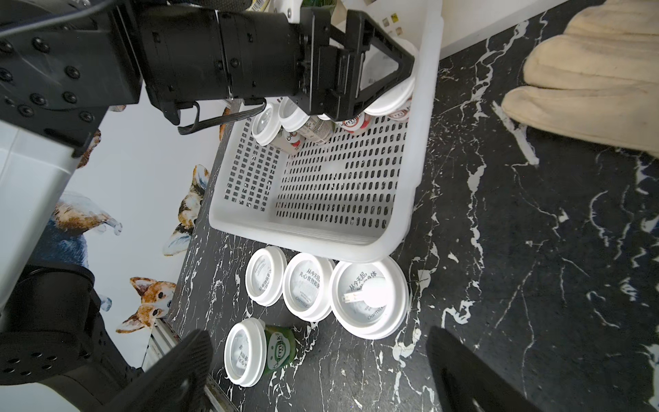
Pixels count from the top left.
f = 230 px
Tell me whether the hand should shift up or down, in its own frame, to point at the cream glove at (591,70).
Up.
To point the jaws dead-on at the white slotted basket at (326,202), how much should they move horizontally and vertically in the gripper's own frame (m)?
0.008 m to the right, 0.066 m down.
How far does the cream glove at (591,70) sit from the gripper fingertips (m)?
About 0.298 m.
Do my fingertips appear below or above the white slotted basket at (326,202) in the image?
Below.
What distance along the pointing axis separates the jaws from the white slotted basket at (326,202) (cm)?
About 26.6 cm.
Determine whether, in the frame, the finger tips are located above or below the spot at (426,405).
Above.
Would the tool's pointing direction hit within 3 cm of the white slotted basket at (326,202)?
No.
